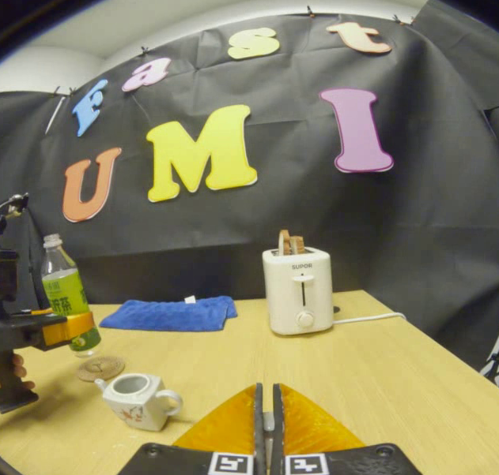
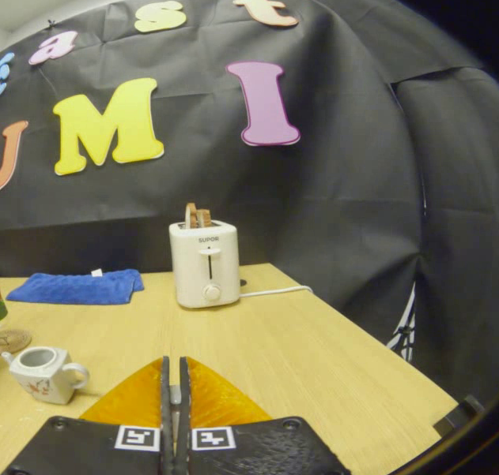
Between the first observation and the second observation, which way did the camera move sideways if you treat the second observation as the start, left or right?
left
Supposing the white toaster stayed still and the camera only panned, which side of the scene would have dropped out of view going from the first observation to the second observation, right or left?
left
